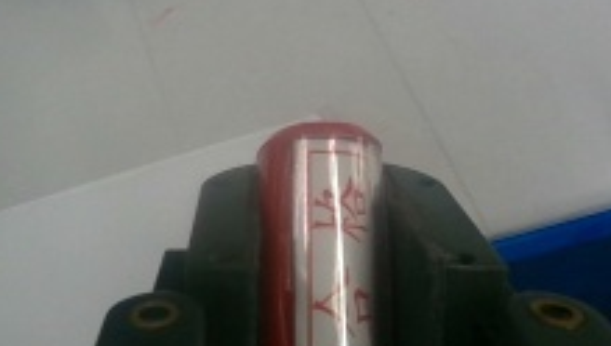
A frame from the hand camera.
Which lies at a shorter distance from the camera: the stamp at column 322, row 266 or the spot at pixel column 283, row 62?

The stamp at column 322, row 266.

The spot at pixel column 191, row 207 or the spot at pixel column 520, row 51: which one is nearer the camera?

The spot at pixel column 191, row 207.

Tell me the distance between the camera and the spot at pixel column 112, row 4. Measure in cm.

Approximately 24.8 cm.

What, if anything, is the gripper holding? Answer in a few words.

A red cylinder with a printed label

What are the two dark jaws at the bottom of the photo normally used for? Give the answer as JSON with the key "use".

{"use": "gripping and holding objects"}

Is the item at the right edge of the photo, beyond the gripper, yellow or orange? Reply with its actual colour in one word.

Blue

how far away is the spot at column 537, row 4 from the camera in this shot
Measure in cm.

Approximately 26.6 cm.

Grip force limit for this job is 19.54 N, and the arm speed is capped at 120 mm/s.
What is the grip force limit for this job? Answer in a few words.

19.54 N

